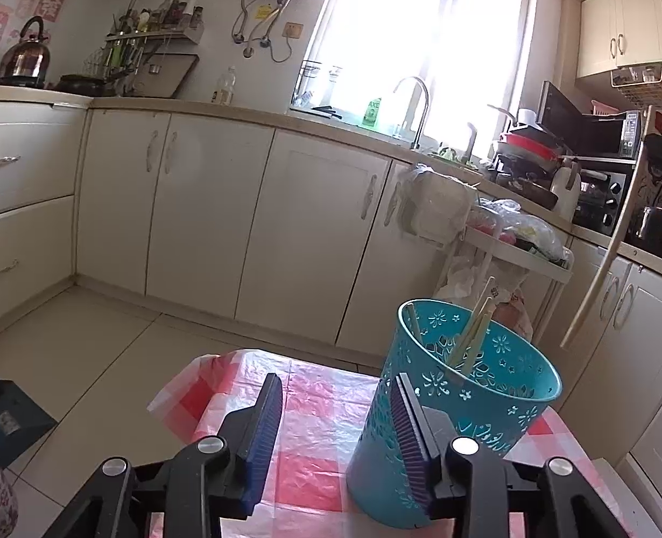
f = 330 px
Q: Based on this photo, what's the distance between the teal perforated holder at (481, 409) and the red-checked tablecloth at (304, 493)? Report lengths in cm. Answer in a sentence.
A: distance from the teal perforated holder at (481, 409) to the red-checked tablecloth at (304, 493) is roughly 16.1 centimeters
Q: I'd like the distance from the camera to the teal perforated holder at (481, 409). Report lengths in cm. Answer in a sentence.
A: The depth of the teal perforated holder at (481, 409) is 15.3 centimeters.
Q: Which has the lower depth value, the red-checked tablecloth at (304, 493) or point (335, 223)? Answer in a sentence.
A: Out of the red-checked tablecloth at (304, 493) and point (335, 223), closest to the camera is the red-checked tablecloth at (304, 493).
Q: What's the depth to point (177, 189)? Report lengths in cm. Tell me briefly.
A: The distance from the camera to point (177, 189) is 100.9 centimeters.
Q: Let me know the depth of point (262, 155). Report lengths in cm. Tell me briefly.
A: The z-distance from the camera to point (262, 155) is 98.3 centimeters.
